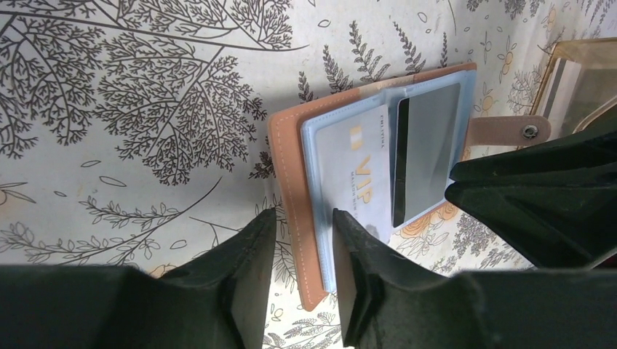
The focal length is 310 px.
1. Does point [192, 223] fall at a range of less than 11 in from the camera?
Yep.
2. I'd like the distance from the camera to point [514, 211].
Roughly 175 mm.
